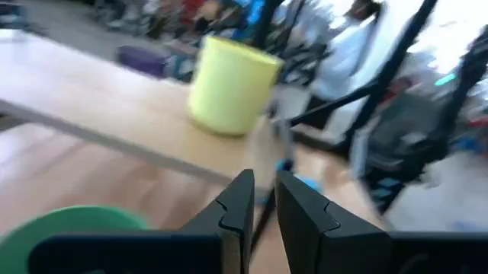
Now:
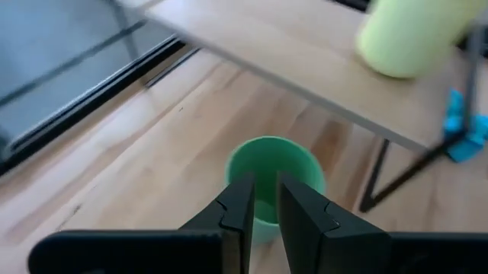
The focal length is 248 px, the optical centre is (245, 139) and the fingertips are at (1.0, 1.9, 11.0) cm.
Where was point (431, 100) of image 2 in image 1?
[262, 152]
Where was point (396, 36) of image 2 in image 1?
[221, 94]
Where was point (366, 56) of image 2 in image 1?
[202, 118]
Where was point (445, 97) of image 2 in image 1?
[271, 152]
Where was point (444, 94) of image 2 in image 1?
[269, 149]
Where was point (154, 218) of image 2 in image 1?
out of view
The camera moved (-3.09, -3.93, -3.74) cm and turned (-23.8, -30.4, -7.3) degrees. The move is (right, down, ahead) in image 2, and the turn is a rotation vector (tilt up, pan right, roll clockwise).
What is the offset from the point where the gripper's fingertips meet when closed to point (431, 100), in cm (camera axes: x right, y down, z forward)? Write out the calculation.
Match in image 1: (262, 152)
Lens distortion: small
Corrected for the turn = (262, 152) rotated by (23.8, 30.4, 7.3) degrees = (429, 46)
Shift in y = 46 - 100 = -54 px
Pixels from centre = 46 - 139 = -93 px
Depth = (focal length · move down - pixels from centre · move ahead) / shift = (248 · (-3.93) - (-93) · (-3.74)) / (-54) = (-974.64 - 347.82) / (-54) = -1322.46 / (-54) = 24.5 cm
Right of the camera ≈ 18.7 cm
Down from the camera ≈ -4.0 cm
Offset = (right, down, depth) - fingertips = (18.7, -4.0, 24.5) - (1.0, 1.9, 11.0) = (17.7, -5.9, 13.5) cm
Between the fingers? no
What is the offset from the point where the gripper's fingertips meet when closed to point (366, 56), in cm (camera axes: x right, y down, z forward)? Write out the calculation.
Match in image 1: (202, 118)
Lens distortion: small
Corrected for the turn = (202, 118) rotated by (23.8, 30.4, 7.3) degrees = (355, -1)
Shift in y = -1 - 56 = -57 px
Pixels from centre = -1 - 139 = -140 px
Depth = (focal length · move down - pixels from centre · move ahead) / shift = (248 · (-3.93) - (-140) · (-3.74)) / (-57) = (-974.64 - 523.6) / (-57) = -1498.24 / (-57) = 26.3 cm
Right of the camera = (x - centre x) · depth / focal length = (366 - 245) · 26.3 / 248 = 12.8 cm
Down from the camera = (y - centre y) · depth / focal length = (56 - 139) · 26.3 / 248 = -8.8 cm
Offset = (right, down, depth) - fingertips = (12.8, -8.8, 26.3) - (1.0, 1.9, 11.0) = (11.8, -10.7, 15.3) cm
Between the fingers? no
